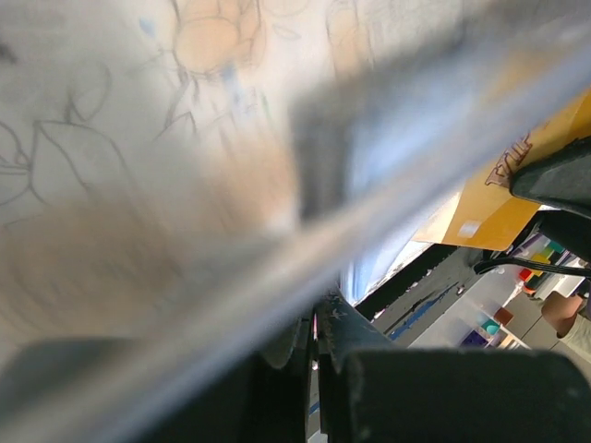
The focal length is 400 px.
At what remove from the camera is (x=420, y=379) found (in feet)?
0.103

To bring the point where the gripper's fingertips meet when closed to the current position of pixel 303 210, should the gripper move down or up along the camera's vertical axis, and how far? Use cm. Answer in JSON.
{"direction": "up", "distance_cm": 2.4}

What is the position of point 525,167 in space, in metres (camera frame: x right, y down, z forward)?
(0.093, -0.022, 0.155)

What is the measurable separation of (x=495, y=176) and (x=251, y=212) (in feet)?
0.352

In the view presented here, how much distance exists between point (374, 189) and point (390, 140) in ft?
0.063

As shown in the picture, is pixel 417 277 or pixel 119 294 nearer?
pixel 119 294

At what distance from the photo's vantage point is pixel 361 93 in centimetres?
10.9

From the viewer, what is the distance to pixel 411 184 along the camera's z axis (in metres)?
0.158

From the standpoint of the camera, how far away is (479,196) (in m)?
0.164

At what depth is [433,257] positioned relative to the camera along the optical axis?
0.260m

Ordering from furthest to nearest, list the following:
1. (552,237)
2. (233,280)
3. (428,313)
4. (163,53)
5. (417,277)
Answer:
(552,237), (428,313), (417,277), (233,280), (163,53)

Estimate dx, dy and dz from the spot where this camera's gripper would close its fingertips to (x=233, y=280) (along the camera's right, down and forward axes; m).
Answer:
(-0.025, -0.003, -0.027)

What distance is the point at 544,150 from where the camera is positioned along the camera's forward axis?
15.1cm

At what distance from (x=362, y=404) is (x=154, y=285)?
0.267 feet

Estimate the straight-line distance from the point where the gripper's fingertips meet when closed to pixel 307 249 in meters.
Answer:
0.016

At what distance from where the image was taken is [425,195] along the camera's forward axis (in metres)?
0.173

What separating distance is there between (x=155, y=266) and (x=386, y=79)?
0.080 meters

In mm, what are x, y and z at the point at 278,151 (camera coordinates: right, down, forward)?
(-4, -18, 102)

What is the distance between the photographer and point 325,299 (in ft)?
0.365

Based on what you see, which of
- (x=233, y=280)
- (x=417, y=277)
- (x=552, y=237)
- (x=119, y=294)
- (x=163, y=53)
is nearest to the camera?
(x=163, y=53)

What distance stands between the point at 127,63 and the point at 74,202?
27 millimetres

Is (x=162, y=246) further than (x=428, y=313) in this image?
No

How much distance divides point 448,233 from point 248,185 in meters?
0.111

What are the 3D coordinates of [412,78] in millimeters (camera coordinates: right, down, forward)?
(36, -44, 120)

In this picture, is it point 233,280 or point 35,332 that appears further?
point 233,280

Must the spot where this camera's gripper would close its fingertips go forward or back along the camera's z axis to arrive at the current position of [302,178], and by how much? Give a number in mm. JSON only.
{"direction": "back", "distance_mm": 35}

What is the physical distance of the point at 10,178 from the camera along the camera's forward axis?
0.066 m
